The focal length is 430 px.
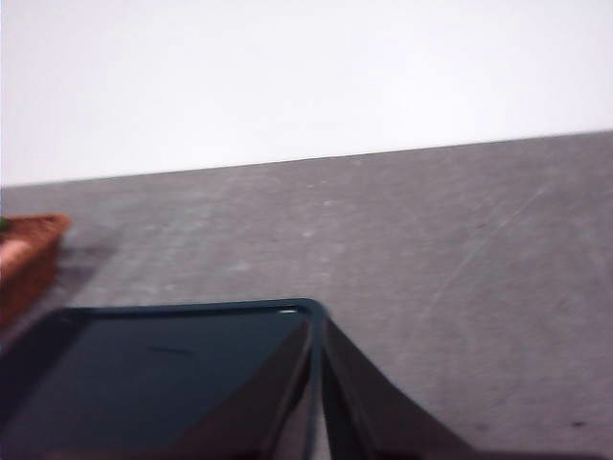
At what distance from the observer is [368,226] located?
0.502m

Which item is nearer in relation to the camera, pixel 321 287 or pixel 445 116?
pixel 321 287

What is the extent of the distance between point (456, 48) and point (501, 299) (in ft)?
1.479

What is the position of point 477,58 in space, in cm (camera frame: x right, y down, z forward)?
(24.8, -25.8, 65.9)

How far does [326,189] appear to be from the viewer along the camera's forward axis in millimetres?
625

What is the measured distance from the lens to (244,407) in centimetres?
7.6

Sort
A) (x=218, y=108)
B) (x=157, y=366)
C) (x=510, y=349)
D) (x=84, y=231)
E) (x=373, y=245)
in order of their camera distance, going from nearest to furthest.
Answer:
(x=510, y=349)
(x=157, y=366)
(x=373, y=245)
(x=84, y=231)
(x=218, y=108)

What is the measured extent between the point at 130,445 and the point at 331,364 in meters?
0.238

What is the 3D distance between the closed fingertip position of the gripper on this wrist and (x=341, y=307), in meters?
0.253

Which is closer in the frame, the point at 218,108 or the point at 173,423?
the point at 173,423

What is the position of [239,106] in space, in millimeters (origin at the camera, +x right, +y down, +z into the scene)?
(-126, -207, 734)

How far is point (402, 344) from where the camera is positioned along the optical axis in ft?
1.061

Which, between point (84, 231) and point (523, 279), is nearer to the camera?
point (523, 279)

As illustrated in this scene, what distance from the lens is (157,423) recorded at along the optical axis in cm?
28.2

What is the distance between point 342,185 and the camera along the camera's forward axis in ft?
2.063

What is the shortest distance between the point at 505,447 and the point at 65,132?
83.6 centimetres

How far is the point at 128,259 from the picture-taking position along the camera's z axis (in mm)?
503

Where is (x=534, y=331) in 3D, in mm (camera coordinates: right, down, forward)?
(162, 75, 318)

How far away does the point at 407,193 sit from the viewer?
22.57 inches

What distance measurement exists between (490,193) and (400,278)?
0.217 metres

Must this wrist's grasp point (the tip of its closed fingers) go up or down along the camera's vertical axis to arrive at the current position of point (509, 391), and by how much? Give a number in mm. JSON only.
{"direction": "down", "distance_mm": 73}

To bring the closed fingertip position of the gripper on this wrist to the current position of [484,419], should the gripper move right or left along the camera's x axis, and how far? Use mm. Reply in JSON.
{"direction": "right", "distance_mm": 100}

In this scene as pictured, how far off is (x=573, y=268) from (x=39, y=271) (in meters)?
0.506

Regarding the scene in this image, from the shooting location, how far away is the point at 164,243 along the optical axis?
52.9 centimetres

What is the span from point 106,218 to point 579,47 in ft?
2.407

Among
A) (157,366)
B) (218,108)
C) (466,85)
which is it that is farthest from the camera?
(218,108)

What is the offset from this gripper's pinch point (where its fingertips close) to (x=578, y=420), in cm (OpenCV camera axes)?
(15.2, 8.1, 12.7)
